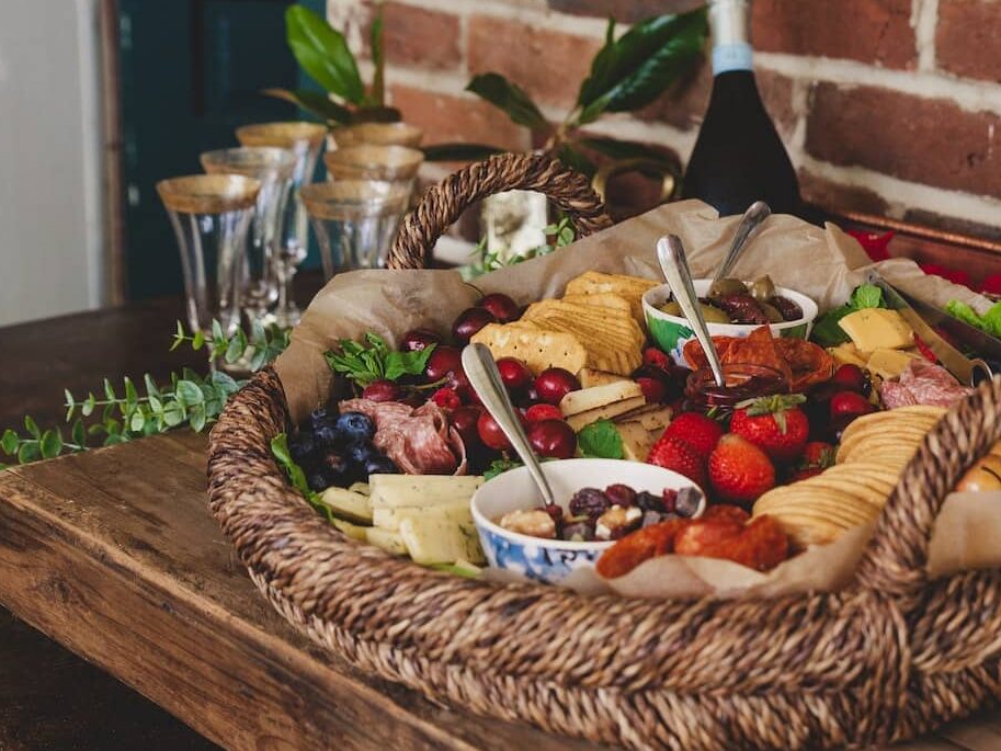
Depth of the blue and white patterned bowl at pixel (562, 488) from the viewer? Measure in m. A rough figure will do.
Looks like 1.17m.
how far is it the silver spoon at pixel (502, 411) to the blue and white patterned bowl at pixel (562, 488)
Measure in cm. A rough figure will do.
It's about 5cm.
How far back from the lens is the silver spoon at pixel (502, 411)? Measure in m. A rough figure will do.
Approximately 1.16m.
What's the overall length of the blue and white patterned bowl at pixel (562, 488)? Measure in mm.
Looks like 101mm.
